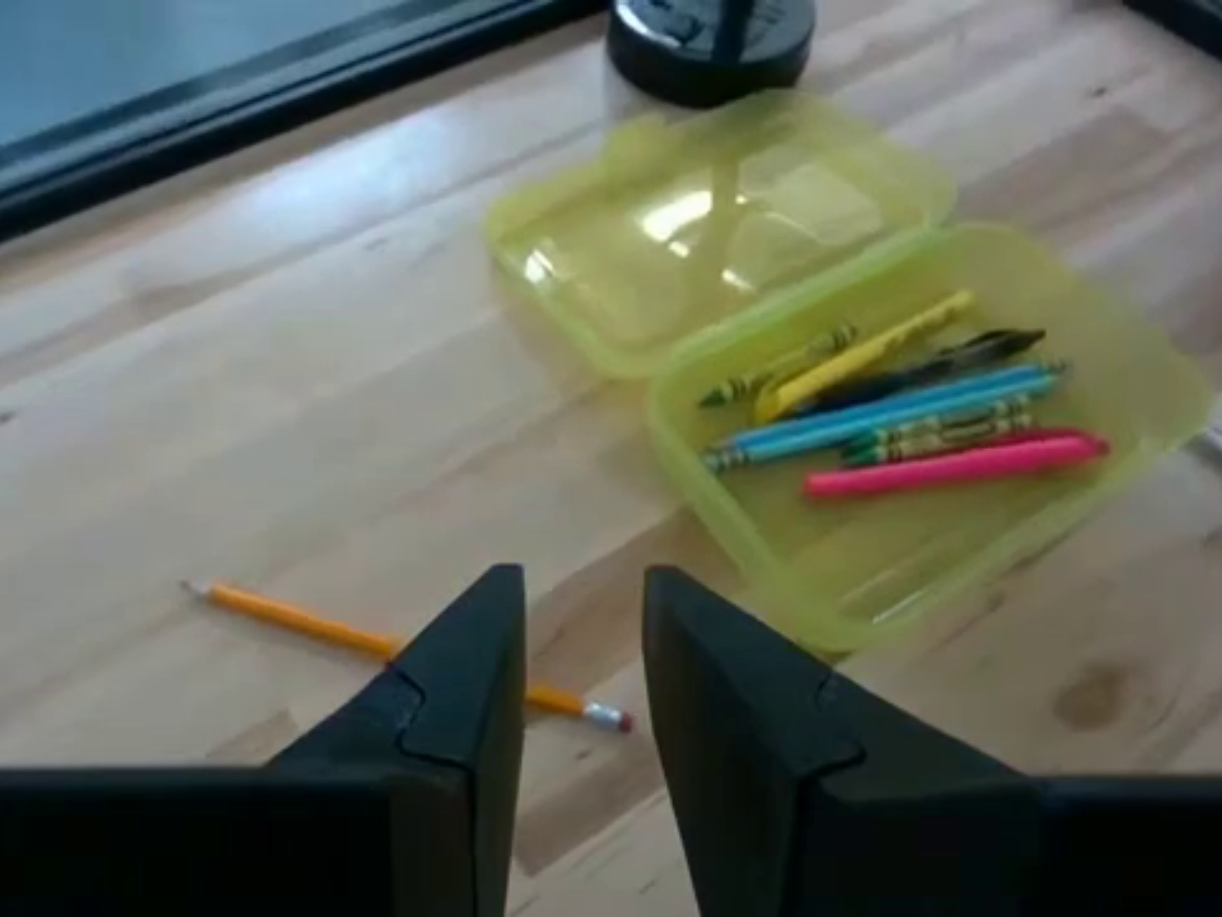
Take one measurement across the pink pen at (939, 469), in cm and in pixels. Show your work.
Actual size: about 13.9 cm
Edges: (805, 489), (1104, 445)
Size in pixels = sqrt((1104 - 805)^2 + (489 - 445)^2) = 302 px
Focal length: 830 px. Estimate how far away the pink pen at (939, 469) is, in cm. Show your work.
Depth = focal length * actual size / size in pixels = 830 * 13.9 / 302 = 38.2 cm
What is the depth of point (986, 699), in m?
0.325
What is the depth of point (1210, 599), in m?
0.347
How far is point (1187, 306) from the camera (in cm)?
42.6
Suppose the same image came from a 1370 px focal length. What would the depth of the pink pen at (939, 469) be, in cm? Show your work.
Depth = focal length * actual size / size in pixels = 1370 * 13.9 / 302 = 63.1 cm
